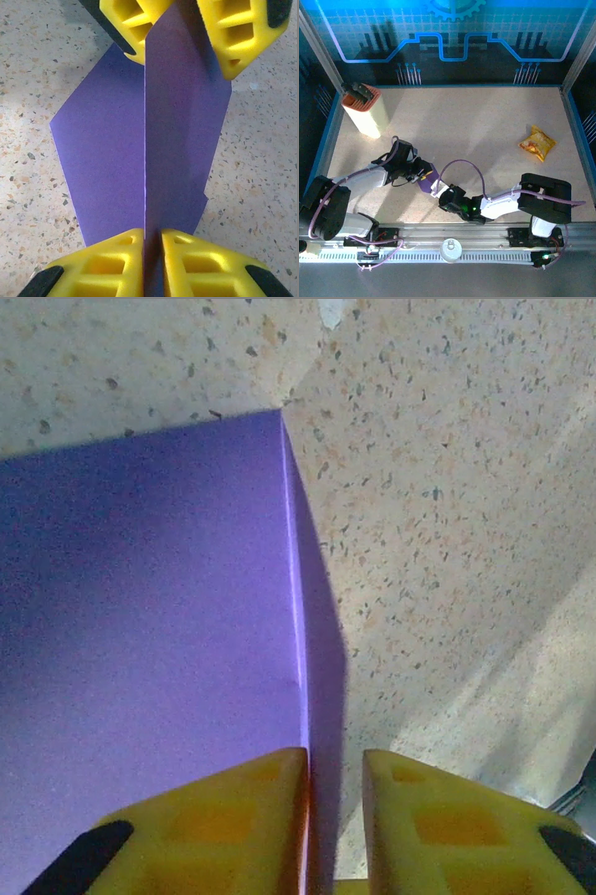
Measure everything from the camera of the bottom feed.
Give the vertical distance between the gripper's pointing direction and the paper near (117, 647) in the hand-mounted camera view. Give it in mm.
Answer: 16 up
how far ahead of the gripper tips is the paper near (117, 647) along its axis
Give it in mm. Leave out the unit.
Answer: 18
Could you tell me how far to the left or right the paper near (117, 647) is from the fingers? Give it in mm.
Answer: 47 left
